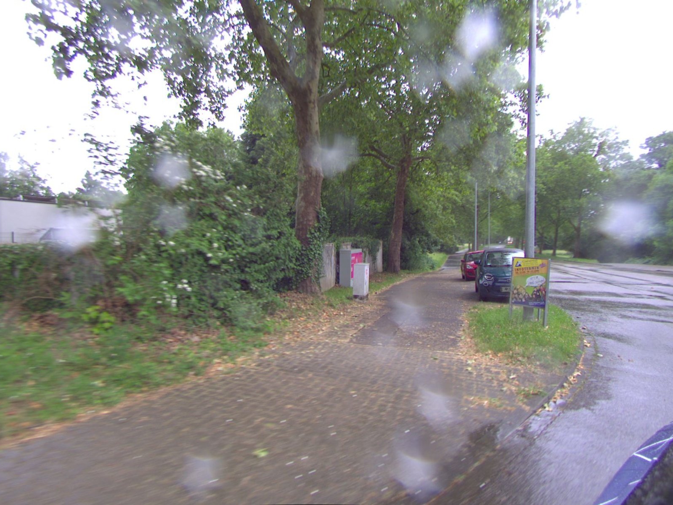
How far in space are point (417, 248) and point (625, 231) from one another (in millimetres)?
34321

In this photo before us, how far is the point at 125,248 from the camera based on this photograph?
20.8 feet

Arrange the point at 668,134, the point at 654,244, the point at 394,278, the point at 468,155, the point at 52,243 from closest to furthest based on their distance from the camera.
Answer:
the point at 52,243 → the point at 394,278 → the point at 468,155 → the point at 654,244 → the point at 668,134

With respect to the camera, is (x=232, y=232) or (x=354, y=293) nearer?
(x=232, y=232)

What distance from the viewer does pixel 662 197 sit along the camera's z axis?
39.5 metres

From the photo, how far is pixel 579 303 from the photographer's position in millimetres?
12383

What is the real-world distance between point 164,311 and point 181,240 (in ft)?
5.28

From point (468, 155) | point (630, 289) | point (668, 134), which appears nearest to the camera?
point (630, 289)

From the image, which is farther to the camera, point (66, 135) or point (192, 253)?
point (192, 253)

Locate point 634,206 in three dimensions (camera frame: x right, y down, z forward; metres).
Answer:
(33.02, -4.95, 48.54)

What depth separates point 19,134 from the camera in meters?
5.56

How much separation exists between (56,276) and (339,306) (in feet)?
19.4

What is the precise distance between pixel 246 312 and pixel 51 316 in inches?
107

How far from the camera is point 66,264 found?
5.91 m

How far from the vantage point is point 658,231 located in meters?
39.5

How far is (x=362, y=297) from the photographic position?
1147 centimetres

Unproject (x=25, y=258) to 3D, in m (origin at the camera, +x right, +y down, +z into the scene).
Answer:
(-4.64, 0.09, 5.96)

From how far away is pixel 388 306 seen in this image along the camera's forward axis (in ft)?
35.0

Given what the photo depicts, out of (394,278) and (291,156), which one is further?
(394,278)

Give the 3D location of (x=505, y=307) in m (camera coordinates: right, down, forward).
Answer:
(3.69, 1.16, 9.40)

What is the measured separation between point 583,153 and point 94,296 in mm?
62029

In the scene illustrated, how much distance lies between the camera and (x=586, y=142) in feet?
195

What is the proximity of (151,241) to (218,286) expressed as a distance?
182 cm
